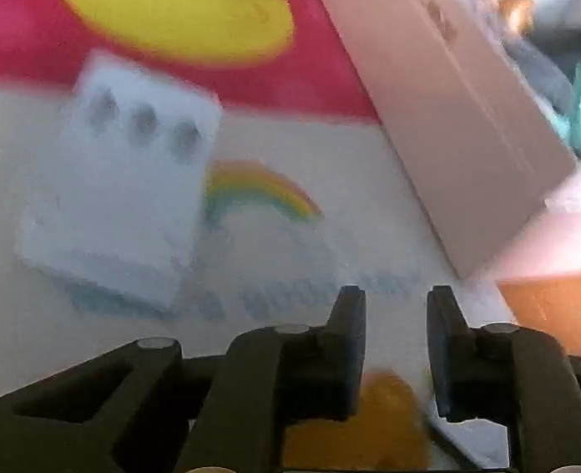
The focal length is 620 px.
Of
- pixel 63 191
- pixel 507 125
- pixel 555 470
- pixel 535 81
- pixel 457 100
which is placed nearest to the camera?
pixel 555 470

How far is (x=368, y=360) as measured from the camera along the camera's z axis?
0.193 metres

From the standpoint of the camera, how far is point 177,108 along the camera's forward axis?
210mm

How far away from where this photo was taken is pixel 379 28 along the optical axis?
274 millimetres

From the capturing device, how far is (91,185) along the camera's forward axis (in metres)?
0.188

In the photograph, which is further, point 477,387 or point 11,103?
point 11,103

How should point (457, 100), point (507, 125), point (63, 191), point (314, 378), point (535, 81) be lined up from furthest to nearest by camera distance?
point (535, 81)
point (457, 100)
point (507, 125)
point (63, 191)
point (314, 378)

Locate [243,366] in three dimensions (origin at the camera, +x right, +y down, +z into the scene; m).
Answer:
(-0.007, 0.019, 0.093)

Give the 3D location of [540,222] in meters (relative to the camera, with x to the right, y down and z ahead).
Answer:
(0.085, -0.004, 0.203)

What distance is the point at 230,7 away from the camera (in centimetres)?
28.1

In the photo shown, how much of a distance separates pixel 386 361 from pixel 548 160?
0.278 feet

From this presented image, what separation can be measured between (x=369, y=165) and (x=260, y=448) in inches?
7.57

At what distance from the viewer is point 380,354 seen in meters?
0.196

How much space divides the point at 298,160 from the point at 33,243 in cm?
10.8

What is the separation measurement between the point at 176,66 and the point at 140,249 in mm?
90

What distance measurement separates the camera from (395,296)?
0.214 m

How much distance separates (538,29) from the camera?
364 millimetres

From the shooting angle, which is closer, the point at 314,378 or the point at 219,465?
the point at 219,465

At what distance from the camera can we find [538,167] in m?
0.197

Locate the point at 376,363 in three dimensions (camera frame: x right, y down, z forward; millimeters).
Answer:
(26, 40, 193)

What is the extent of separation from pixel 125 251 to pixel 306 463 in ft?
0.257

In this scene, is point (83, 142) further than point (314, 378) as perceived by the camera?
Yes

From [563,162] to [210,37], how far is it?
156mm
